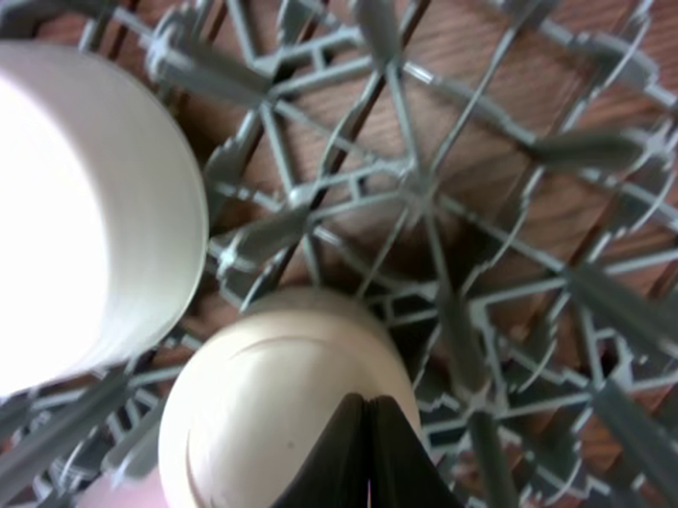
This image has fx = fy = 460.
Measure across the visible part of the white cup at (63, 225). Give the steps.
Real size ≈ 9.9 cm
Endpoints: (63, 47), (63, 377)
Size in the image = 377 − 47 = 330 px
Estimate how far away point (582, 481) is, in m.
0.19
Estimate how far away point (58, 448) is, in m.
0.17
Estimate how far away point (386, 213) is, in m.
0.19
